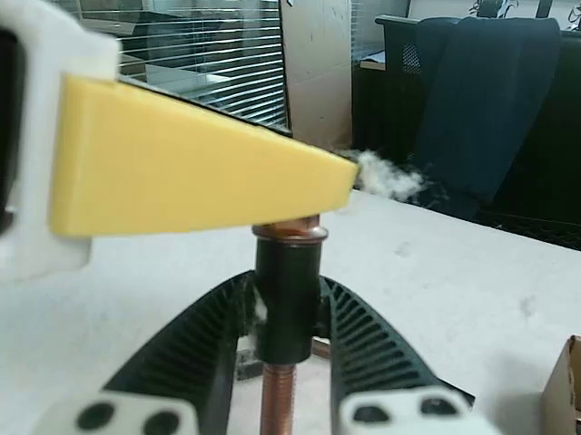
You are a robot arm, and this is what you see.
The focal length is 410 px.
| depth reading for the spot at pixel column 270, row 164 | 0.10 meters |
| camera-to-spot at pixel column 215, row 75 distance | 0.95 meters |
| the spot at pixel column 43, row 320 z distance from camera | 0.30 meters |
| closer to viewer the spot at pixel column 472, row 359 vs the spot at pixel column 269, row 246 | the spot at pixel column 269, row 246 |
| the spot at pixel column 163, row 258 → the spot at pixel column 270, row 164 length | 0.30 meters |
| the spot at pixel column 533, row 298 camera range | 0.34 meters |
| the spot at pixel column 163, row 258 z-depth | 0.37 meters |
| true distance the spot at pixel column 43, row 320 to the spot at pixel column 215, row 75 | 0.77 meters |
